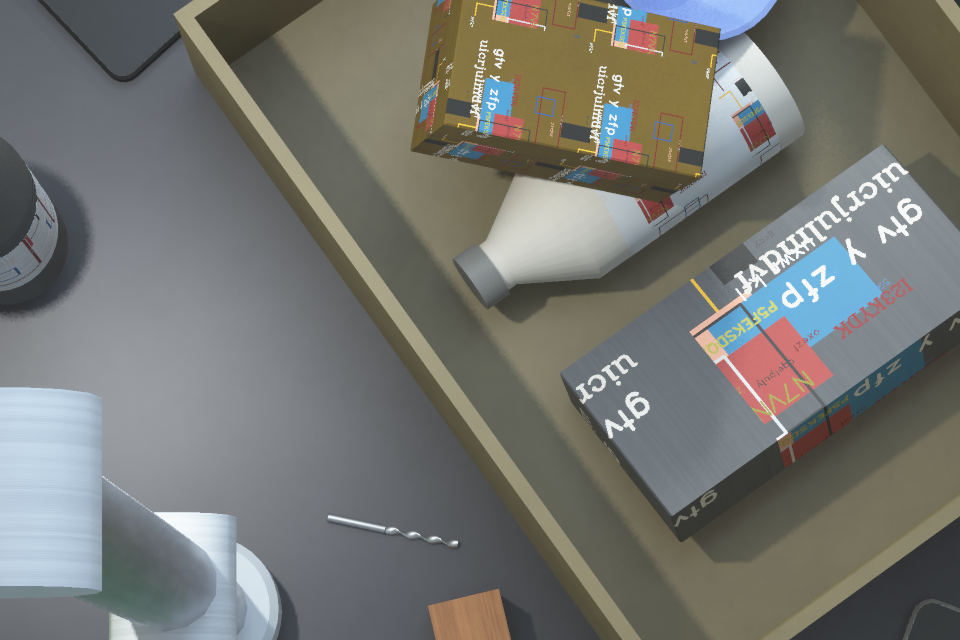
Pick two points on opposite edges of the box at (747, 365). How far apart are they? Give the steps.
True size ≈ 19.8 cm
Edges: (617, 460), (950, 220)
Apparent size = sqrt((950 - 617)^2 + (460 - 220)^2) = 410 px
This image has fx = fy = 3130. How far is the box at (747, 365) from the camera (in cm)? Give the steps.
Distance = focal length * true size / apparent size = 3130 * 19.8 / 410 = 151.2 cm
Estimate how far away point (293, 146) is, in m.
1.564
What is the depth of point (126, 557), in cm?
106.3
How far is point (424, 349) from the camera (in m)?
1.431
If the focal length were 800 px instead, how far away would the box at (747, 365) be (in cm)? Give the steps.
Distance = focal length * true size / apparent size = 800 * 19.8 / 410 = 38.6 cm
